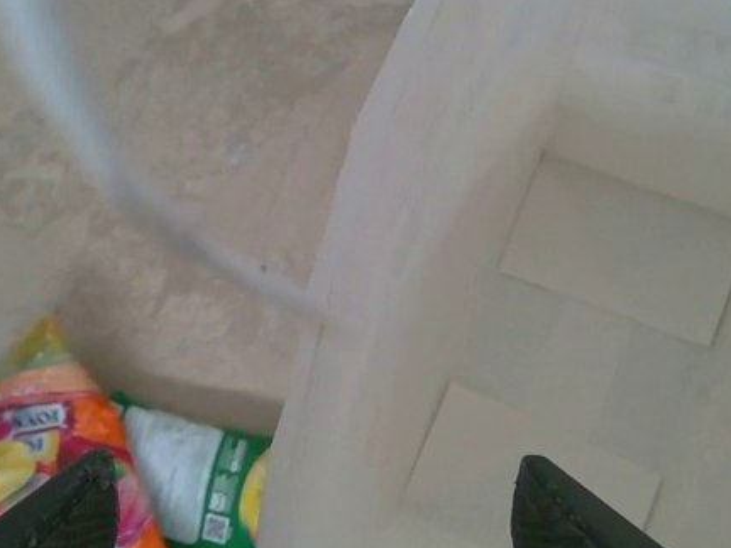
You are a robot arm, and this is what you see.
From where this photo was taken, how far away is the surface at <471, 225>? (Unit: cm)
37.0 centimetres

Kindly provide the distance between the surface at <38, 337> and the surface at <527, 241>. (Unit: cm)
26.4 centimetres

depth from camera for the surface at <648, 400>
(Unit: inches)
13.5 inches

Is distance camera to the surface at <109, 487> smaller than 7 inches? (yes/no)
yes

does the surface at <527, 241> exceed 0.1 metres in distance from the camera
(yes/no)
yes

